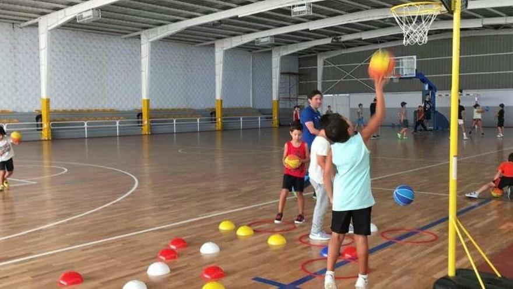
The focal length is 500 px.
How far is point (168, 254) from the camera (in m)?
5.715
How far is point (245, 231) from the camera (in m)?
6.801
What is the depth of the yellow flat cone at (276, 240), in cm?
631.2
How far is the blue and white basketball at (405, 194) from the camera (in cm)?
630.9
